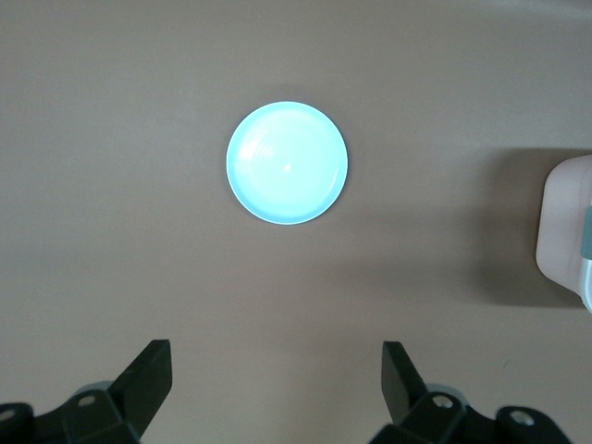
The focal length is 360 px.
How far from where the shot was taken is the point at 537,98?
0.547m

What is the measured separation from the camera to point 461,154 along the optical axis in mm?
561

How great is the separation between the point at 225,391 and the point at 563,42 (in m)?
0.779

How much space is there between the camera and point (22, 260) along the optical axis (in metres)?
0.600

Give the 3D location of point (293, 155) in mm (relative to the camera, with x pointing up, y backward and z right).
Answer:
(109, -559, -8)

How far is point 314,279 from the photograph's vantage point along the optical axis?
0.593 metres

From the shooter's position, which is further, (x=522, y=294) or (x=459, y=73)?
(x=522, y=294)

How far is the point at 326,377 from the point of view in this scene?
2.023ft

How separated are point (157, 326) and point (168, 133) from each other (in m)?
0.323

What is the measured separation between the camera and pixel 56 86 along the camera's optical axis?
1.838 feet

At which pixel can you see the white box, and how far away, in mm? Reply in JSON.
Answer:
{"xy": [564, 232], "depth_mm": 494}

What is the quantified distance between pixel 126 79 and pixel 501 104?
585mm

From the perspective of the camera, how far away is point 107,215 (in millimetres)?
587

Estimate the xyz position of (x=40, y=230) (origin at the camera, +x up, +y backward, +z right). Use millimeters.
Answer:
(-8, -593, -432)

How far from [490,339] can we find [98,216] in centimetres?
68.6

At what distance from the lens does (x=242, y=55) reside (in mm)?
548

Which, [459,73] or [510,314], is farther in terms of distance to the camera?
[510,314]

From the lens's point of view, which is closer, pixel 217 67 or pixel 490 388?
pixel 217 67

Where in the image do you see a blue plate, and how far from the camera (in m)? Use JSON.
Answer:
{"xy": [288, 164], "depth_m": 0.562}
